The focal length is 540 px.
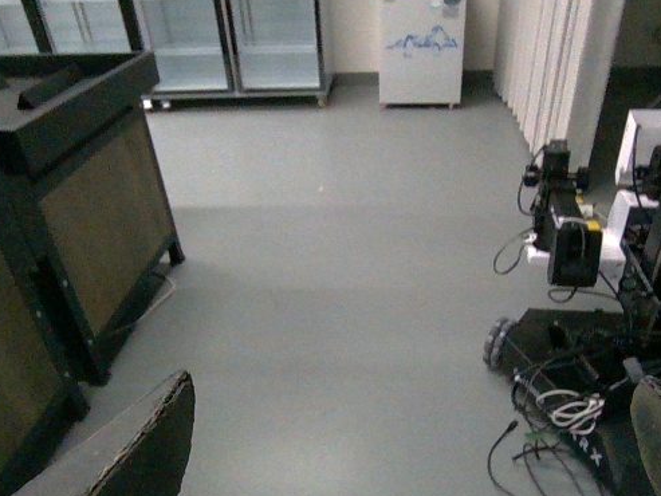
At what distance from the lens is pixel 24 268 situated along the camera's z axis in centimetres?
114.8

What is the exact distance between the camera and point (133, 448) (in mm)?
79

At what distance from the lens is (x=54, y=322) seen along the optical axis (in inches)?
49.45

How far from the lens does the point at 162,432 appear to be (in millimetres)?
86
